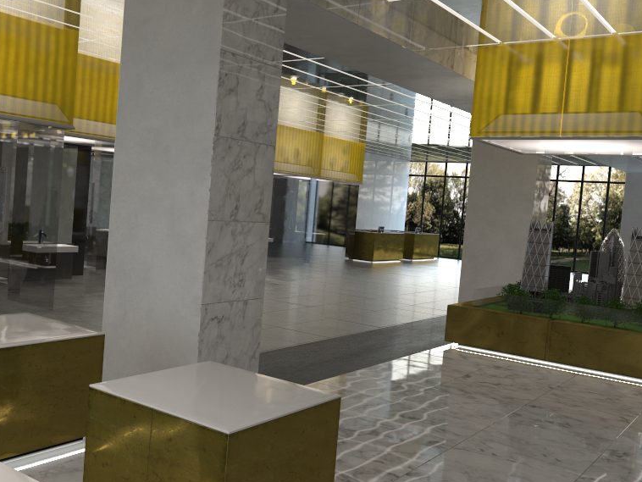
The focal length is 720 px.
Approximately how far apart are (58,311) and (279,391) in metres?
10.0

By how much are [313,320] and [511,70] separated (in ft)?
21.6

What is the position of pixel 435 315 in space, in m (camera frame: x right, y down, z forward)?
(2.82, 1.93, 20.47)

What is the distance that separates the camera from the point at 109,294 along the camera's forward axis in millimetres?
9234

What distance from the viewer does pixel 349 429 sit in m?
9.06

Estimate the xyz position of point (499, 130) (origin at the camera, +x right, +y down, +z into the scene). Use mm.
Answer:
(3206, -2097, 15011)

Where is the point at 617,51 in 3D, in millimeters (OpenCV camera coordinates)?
(4860, -3250, 14136)

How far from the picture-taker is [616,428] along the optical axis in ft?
36.0

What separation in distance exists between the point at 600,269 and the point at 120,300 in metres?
12.2

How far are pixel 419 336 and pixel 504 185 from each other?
6115 mm

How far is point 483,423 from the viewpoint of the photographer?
10260mm

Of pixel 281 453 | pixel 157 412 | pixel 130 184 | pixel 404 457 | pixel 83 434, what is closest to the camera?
pixel 157 412

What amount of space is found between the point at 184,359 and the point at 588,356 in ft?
28.4

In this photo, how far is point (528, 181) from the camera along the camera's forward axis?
20.7 meters

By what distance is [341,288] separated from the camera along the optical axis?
24757 millimetres

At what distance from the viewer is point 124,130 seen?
9105 millimetres

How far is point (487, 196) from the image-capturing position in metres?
21.1

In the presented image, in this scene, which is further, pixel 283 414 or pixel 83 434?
pixel 83 434

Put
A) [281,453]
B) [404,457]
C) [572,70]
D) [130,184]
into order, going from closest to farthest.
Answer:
[281,453] → [404,457] → [130,184] → [572,70]

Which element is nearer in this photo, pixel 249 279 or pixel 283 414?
pixel 283 414

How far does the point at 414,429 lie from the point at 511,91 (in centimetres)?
777

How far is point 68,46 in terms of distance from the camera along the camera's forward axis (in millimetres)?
13972

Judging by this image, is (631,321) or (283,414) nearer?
(283,414)
